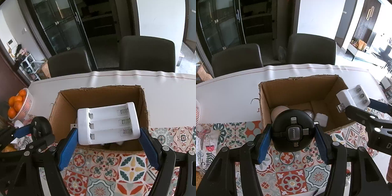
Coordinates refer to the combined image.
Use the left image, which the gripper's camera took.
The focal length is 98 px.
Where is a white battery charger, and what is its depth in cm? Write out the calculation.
Location: (107, 125)
Endpoints: (77, 128), (138, 120)
Size in the image = sqrt((138 - 77)^2 + (128 - 120)^2) = 62 px
Physical size ≈ 7.2 cm
Depth = focal length * physical size / size in the image = 98 * 7.2 / 62 = 11.4 cm
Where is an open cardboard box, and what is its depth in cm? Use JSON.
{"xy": [98, 95], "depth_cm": 25.8}
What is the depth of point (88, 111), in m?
0.120
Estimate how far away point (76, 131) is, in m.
0.105
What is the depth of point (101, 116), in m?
0.122
